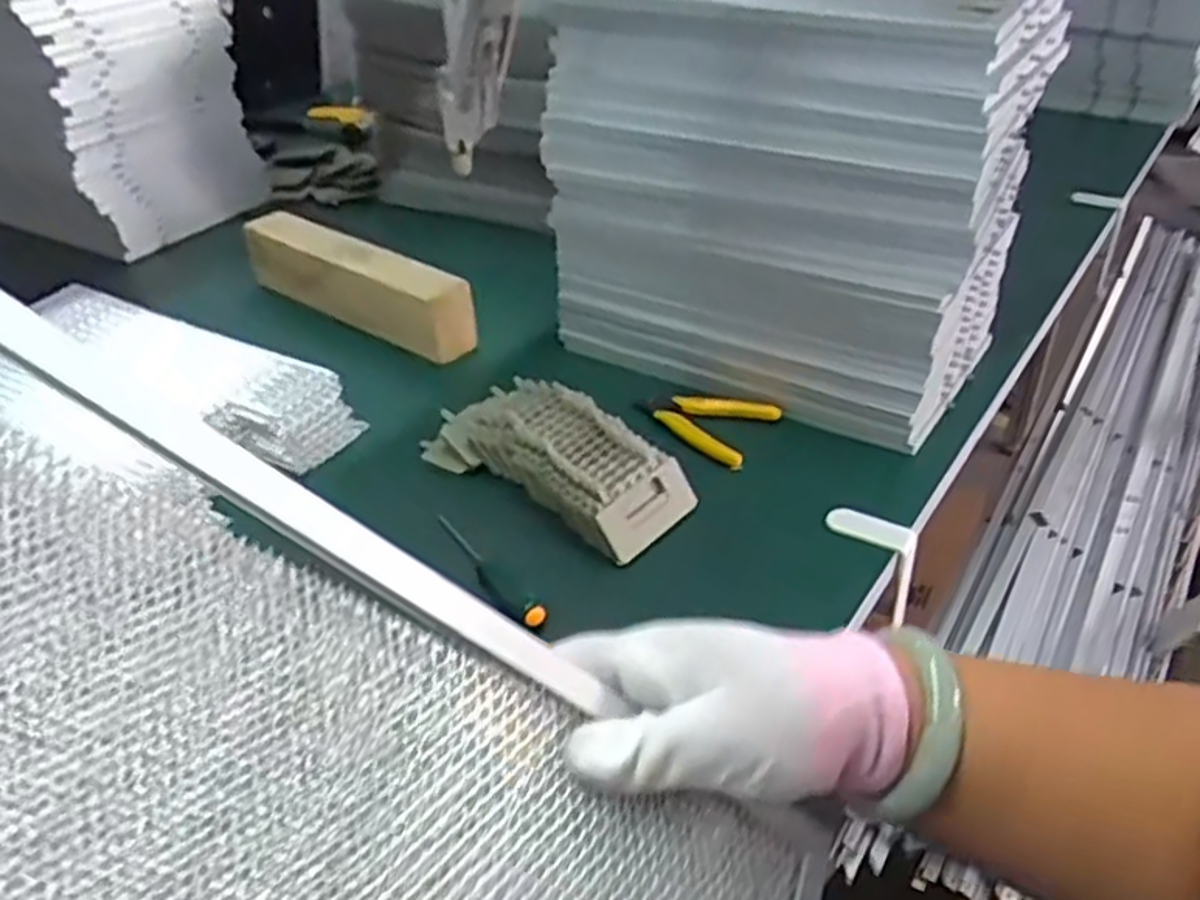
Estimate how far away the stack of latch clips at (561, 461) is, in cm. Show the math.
Opposite edges: (444, 411), (668, 531)
True span parallel to the image plane ≈ 18.9 cm
Span in pixels = √((668 − 444)² + (531 − 411)²) = 254 px
Focal length ≈ 940 px
Distance = focal length × true span / span in pixels = 940 × 18.9 / 254 = 69.9 cm
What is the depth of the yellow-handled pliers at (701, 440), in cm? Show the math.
Opposite edges: (639, 405), (779, 422)
True span parallel to the image plane ≈ 11.6 cm
Span in pixels = √((779 − 639)² + (422 − 405)²) = 141 px
Distance = focal length × true span / span in pixels = 940 × 11.6 / 141 = 77.3 cm
